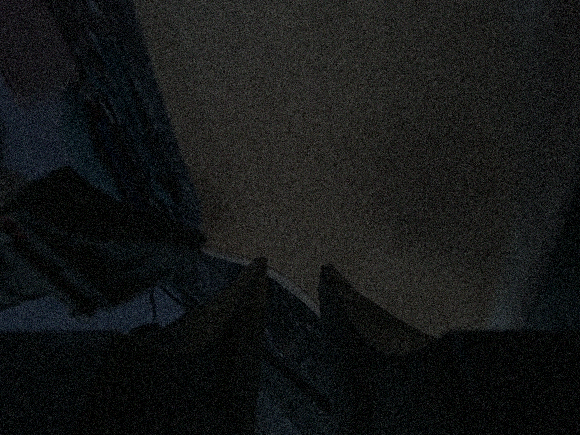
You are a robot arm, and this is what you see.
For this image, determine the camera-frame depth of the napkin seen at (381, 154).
about 14.3 cm
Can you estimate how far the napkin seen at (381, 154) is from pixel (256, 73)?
about 8.3 cm
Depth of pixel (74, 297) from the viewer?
about 25.5 cm
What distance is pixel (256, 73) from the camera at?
about 18.1 cm
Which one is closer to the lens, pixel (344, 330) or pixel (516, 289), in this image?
pixel (344, 330)
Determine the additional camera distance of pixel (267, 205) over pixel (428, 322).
about 6.9 cm
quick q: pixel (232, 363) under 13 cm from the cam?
yes
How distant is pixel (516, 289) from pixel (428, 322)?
about 5.2 cm
